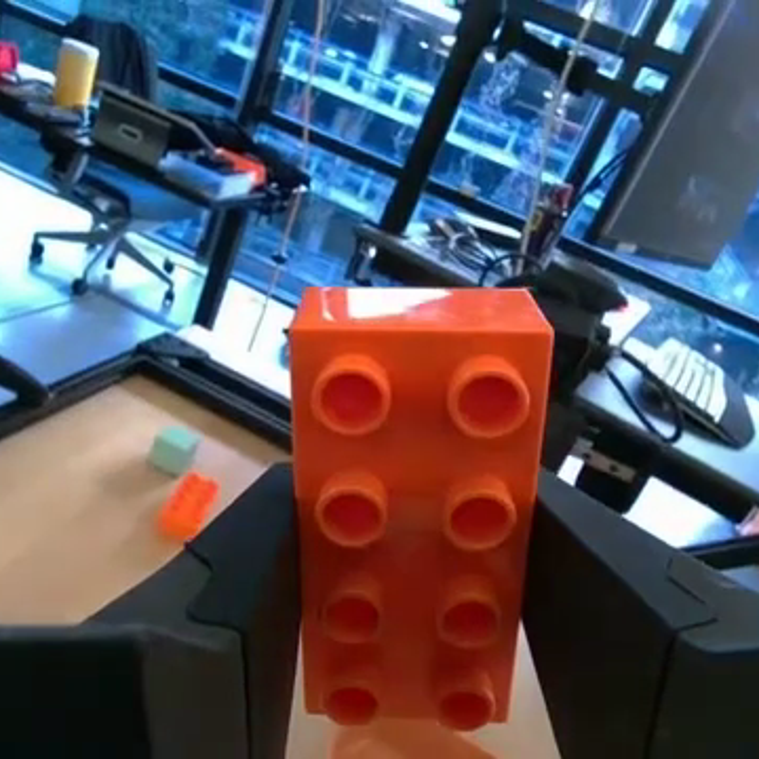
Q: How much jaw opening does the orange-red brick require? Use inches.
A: Around 1.2 inches.
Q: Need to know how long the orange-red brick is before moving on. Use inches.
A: Around 2.5 inches.
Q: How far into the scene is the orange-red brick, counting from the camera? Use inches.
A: Around 3.5 inches.
